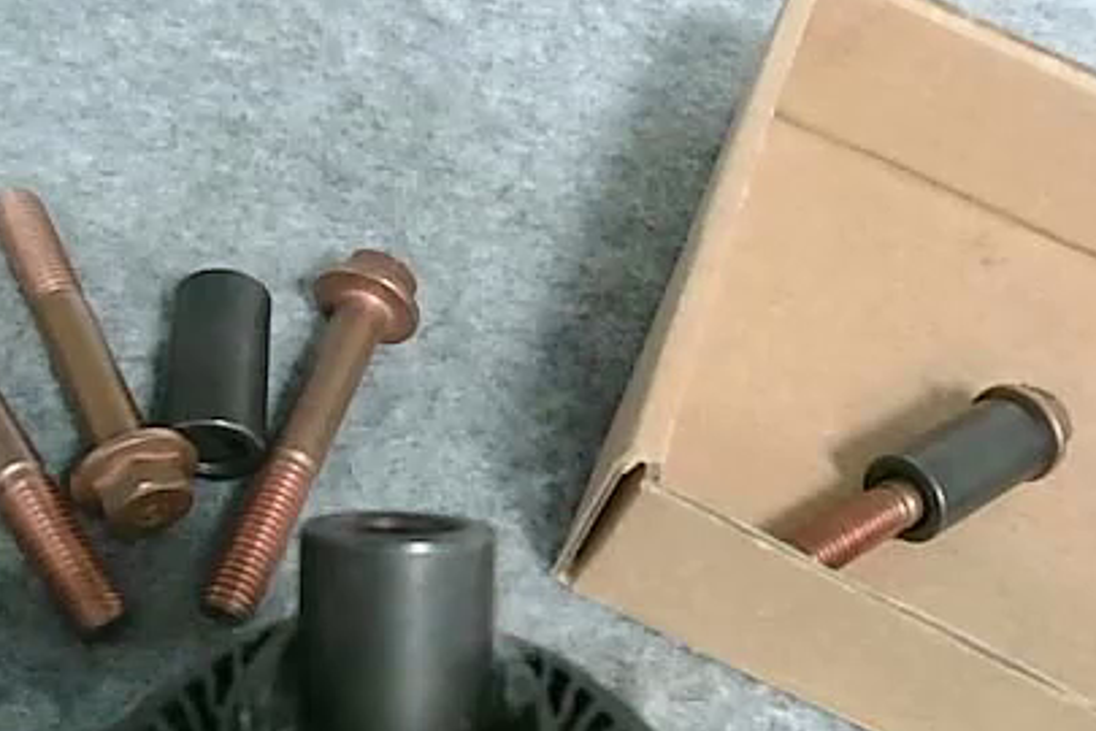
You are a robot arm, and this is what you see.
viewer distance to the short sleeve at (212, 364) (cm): 20.1
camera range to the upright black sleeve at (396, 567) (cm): 11.3
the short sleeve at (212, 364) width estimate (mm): 19
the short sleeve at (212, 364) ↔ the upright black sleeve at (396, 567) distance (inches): 3.8
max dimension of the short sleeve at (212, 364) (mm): 37
